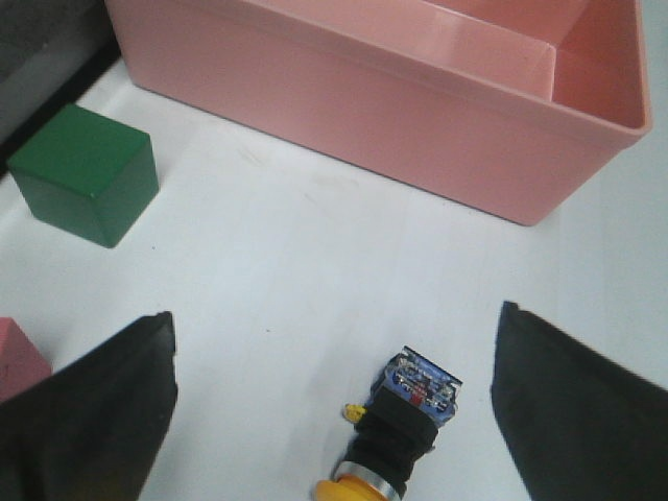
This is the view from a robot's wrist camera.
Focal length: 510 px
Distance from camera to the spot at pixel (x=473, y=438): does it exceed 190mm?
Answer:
Yes.
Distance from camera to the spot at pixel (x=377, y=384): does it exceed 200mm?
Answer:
Yes.
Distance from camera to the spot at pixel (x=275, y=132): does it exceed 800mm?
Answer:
No.
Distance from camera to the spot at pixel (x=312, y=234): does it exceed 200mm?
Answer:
Yes.
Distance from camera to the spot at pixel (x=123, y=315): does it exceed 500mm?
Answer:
No.
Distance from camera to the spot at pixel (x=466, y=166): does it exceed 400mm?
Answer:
No.
